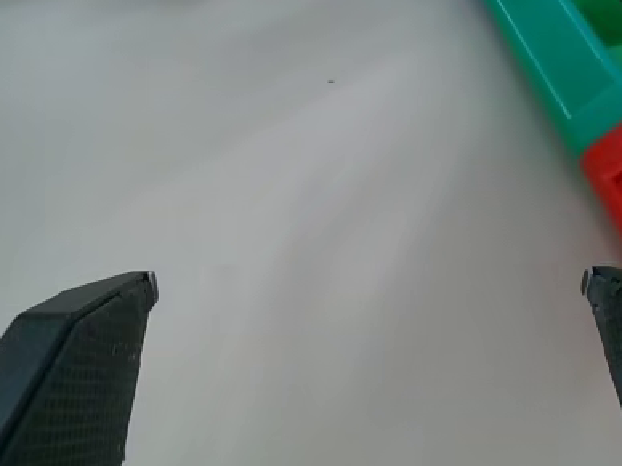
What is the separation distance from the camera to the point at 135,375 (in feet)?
0.32

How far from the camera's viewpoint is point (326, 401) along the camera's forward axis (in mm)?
191

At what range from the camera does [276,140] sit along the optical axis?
0.26 metres

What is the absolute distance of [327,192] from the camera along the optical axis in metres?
0.24

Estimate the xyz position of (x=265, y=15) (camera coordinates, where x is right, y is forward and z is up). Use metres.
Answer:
(-0.022, 0.312, 0.107)

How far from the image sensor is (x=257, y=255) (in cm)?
22.6

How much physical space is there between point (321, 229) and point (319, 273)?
0.02m

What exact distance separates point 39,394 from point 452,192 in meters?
0.20

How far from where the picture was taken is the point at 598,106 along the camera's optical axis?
213 millimetres

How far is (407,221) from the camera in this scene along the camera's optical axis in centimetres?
23.4

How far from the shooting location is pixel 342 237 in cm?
23.0

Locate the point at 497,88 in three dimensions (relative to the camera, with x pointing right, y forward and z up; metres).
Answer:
(0.081, 0.272, 0.063)

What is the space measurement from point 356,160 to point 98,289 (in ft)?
0.57

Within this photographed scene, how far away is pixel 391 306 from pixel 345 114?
9.6cm

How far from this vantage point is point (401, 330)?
0.675 feet

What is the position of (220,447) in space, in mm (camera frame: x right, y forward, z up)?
(-26, 181, -61)

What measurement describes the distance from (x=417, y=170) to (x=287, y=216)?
5.5 cm
